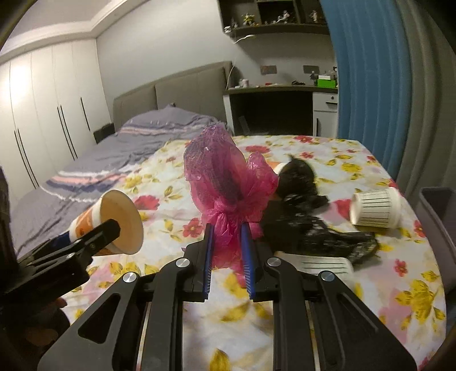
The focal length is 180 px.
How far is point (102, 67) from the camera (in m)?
1.86
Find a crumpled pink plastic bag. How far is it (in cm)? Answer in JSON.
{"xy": [228, 183], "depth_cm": 10.6}
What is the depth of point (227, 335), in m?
0.14
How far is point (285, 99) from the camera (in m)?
1.34
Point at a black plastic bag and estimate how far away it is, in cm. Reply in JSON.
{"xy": [311, 217], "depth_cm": 22.5}
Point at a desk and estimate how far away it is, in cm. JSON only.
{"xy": [274, 106], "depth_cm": 144.9}
